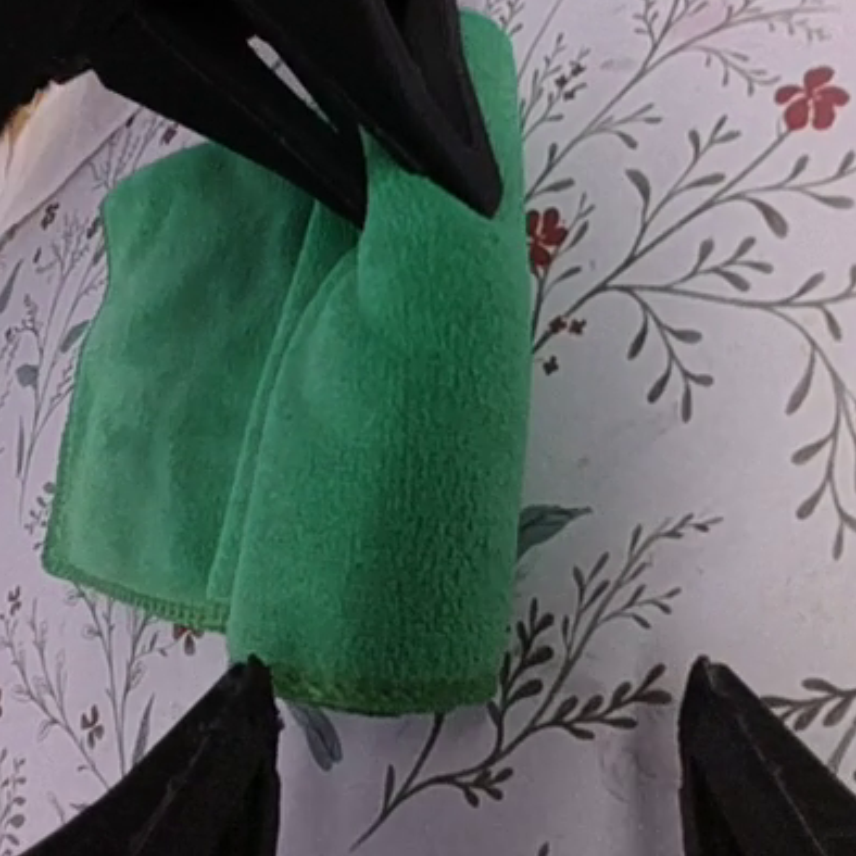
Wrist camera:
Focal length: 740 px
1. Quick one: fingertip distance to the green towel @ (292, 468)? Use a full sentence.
The separation between the fingertips and the green towel measures 52mm.
